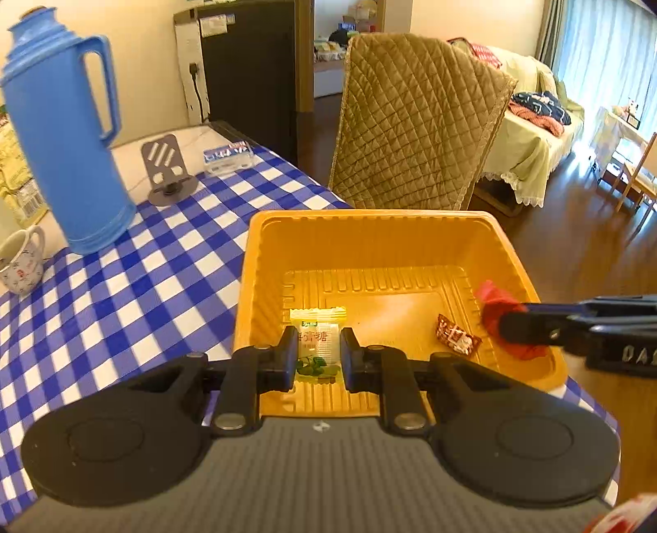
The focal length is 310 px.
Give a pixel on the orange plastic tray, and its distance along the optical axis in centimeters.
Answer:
[370, 229], 31.9 centimeters

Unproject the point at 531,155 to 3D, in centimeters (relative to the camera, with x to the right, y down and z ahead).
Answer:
(113.6, -56.0, 129.2)

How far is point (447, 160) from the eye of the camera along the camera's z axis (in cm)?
65.4

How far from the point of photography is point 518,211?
1.570 metres

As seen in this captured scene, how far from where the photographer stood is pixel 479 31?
1639 mm

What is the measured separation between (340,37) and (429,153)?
3.101 m

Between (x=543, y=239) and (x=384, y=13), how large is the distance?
5.623 feet

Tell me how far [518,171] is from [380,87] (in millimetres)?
1230

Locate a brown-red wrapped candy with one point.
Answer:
(457, 340)

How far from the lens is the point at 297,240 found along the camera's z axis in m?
0.321

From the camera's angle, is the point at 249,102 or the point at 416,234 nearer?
the point at 416,234

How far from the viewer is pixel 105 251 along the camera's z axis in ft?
1.174

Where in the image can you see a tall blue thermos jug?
(62, 135)

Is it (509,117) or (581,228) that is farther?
(581,228)

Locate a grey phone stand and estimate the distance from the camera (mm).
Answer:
[166,169], 401 mm

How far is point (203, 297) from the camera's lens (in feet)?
1.032

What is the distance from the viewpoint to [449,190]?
68.6 centimetres

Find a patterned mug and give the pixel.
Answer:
[22,260]

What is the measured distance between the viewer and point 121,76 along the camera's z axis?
0.723 metres

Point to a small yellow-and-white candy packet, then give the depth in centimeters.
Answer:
(318, 347), 14.0 centimeters

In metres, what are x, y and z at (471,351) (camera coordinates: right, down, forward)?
(0.149, 0.091, 0.267)

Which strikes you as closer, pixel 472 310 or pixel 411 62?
pixel 472 310

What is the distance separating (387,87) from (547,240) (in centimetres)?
155.4
